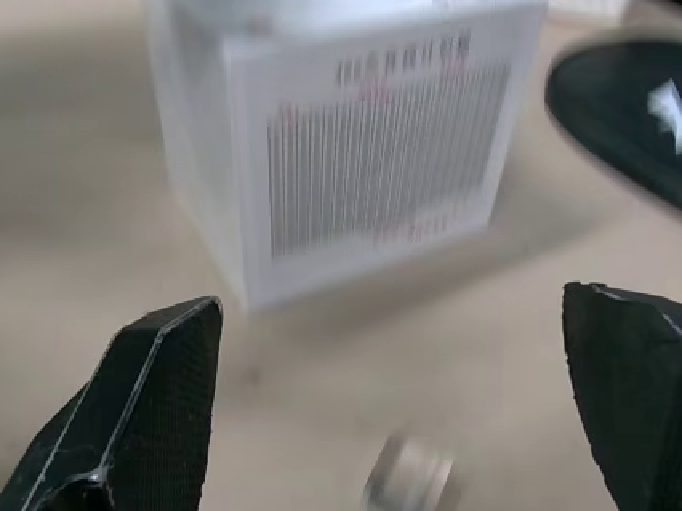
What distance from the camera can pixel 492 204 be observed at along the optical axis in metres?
0.363

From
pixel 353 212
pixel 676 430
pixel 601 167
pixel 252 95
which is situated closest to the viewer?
pixel 676 430

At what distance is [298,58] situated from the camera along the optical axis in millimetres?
251

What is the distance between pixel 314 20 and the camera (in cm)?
25.8

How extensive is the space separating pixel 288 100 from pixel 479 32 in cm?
9.5

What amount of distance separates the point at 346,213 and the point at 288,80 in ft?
0.263

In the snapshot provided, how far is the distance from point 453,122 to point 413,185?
0.119 ft

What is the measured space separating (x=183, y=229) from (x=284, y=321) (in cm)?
9.3

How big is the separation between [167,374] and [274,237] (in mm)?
225

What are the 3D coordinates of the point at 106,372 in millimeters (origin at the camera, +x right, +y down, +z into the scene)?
(-27, 13, 71)

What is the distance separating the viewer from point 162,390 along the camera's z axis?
2.92 inches

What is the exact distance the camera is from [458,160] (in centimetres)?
33.0

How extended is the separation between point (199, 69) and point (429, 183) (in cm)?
12.9

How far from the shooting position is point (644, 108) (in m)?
0.442

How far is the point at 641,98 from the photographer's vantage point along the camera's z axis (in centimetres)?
45.0

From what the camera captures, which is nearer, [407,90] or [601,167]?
[407,90]

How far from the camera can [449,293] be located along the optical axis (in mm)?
353

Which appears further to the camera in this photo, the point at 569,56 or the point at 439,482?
the point at 569,56

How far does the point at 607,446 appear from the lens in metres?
0.086

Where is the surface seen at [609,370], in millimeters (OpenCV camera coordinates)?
(37, 16, 88)

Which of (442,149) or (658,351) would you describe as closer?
(658,351)

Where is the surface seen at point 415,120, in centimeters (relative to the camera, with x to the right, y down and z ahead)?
(3.5, -6.3, 29.9)

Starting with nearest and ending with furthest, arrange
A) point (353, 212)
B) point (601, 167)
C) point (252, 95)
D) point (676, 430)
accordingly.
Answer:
point (676, 430), point (252, 95), point (353, 212), point (601, 167)
